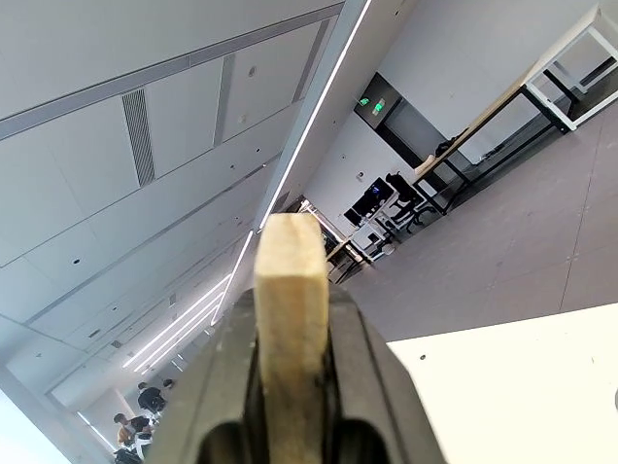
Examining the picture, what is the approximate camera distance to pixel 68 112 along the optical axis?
1700 millimetres

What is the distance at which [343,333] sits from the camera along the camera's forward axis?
0.217ft

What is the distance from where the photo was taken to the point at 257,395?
2.42 inches

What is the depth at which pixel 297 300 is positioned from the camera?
0.06 meters

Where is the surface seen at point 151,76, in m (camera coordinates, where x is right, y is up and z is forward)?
(-0.989, 0.970, 1.911)

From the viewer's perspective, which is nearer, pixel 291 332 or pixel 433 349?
pixel 291 332

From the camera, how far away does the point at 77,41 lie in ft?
4.92

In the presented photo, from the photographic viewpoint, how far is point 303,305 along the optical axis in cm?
6.1

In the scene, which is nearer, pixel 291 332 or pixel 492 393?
pixel 291 332

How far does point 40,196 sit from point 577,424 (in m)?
2.63

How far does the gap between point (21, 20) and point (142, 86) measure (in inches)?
25.81

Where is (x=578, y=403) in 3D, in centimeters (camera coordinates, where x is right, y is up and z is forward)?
(27.5, -17.4, 28.7)

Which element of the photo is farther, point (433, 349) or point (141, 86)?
point (141, 86)

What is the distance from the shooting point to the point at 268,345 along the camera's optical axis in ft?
0.20

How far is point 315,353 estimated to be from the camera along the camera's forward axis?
0.06 meters

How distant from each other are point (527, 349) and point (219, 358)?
1.577 feet

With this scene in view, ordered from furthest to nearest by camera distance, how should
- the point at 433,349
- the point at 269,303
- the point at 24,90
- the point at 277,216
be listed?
the point at 24,90 > the point at 433,349 > the point at 277,216 > the point at 269,303

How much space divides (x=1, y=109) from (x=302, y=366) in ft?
7.01

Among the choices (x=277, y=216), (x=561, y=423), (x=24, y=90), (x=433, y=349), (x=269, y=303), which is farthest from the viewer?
(x=24, y=90)

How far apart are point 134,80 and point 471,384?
224.3 centimetres

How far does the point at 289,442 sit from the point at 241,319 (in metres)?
0.03

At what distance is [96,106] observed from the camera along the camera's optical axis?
1795 millimetres

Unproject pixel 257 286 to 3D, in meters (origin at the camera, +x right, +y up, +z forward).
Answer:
(-0.011, -0.011, 0.061)
